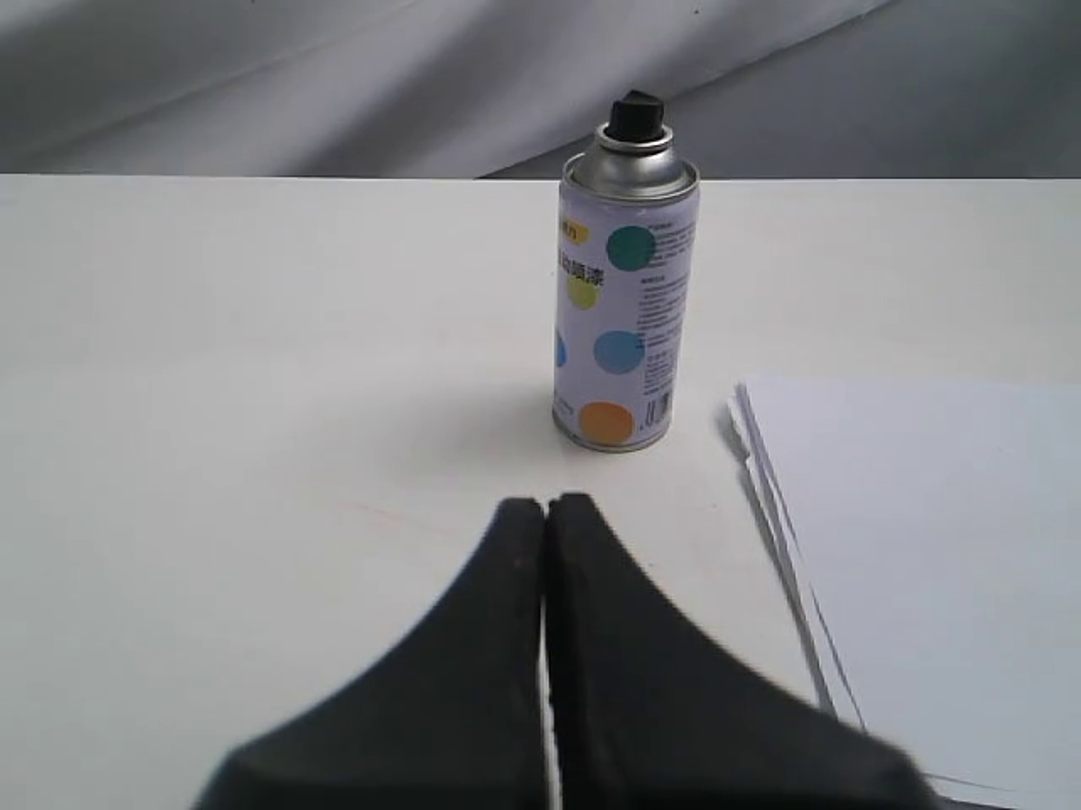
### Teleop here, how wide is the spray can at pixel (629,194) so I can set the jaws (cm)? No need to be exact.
My estimate is 6 cm.

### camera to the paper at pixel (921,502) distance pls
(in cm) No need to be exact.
About 37 cm.

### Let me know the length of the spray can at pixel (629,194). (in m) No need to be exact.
0.16 m, roughly.

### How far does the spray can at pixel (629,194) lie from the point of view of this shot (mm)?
About 319 mm.

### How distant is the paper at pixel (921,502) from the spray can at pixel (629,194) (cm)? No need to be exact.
Roughly 19 cm in a straight line.

